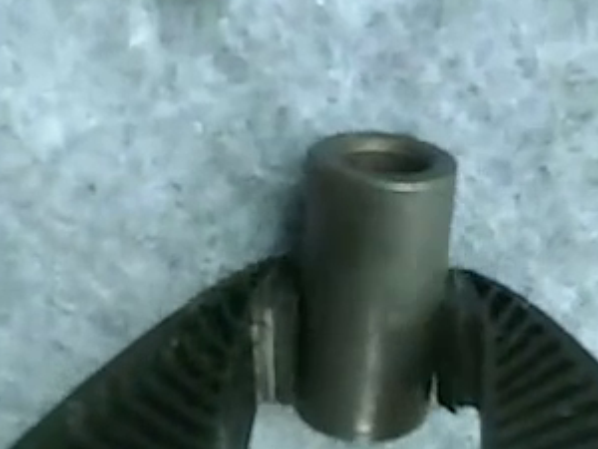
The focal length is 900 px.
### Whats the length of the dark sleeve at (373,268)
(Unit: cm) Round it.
About 4 centimeters

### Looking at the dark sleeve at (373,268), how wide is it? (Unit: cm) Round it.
About 2 centimeters

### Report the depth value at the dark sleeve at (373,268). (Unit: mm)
About 102 millimeters

